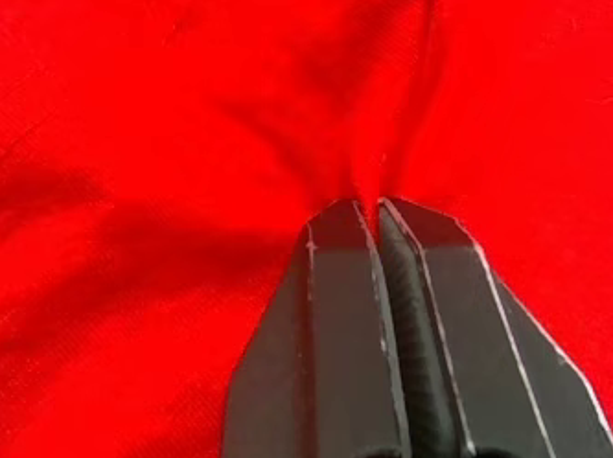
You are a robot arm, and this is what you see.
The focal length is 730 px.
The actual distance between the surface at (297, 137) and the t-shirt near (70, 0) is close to 39 mm.
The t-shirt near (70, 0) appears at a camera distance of 103 mm.
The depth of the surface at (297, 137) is 101 mm.
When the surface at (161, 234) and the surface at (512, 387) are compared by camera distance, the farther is the surface at (161, 234).
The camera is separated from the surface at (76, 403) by 86 mm.
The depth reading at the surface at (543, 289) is 102 mm.
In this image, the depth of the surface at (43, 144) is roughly 91 mm.
